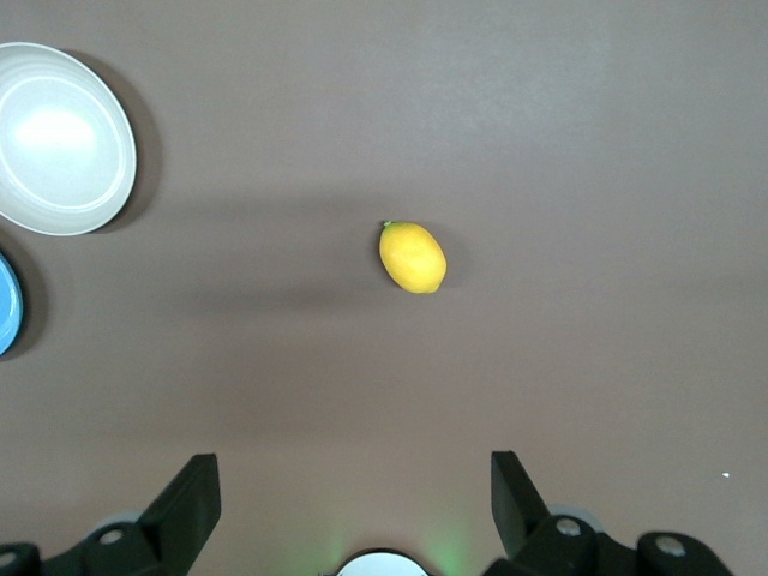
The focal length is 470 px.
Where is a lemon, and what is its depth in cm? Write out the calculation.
Location: (413, 257)
Edges: (412, 222), (412, 293)
Size in the image = 293 - 222 = 71 px
Physical size ≈ 7.6 cm
Depth = focal length · physical size / size in the image = 470 · 7.6 / 71 = 50.3 cm
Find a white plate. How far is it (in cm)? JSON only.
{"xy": [60, 138], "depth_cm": 51.4}
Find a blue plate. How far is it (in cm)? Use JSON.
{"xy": [6, 306], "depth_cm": 57.0}
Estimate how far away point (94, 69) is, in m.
0.496
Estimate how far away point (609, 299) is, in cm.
55.6
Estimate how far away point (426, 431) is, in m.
0.619
